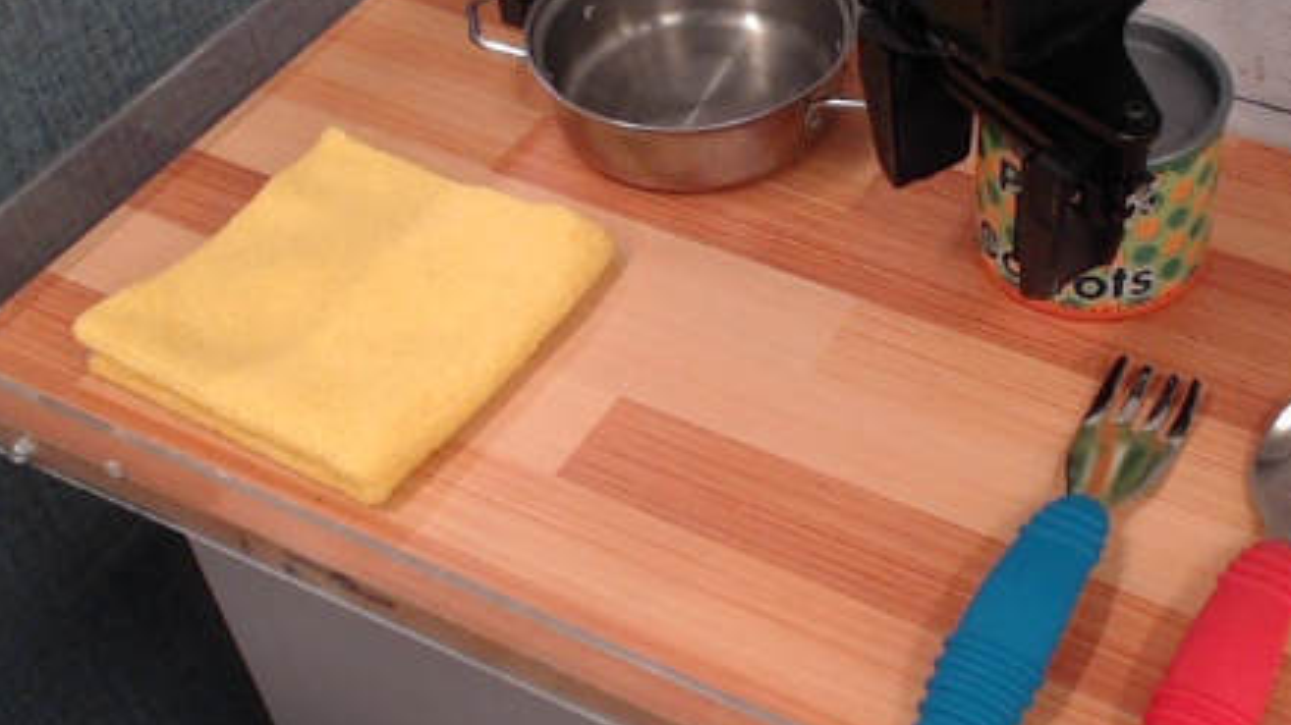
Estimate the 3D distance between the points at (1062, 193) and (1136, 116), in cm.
2.5
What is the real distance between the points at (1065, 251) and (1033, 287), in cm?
2.2
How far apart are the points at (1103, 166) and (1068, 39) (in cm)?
3.1
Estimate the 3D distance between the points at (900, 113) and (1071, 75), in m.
0.066
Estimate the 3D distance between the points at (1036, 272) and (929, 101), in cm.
5.9
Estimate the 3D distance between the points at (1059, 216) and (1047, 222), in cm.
0.6
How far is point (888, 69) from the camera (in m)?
0.448
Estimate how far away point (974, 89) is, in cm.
43.7
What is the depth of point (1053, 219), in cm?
41.7
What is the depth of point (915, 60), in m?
0.453
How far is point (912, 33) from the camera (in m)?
0.448
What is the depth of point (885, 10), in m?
0.449
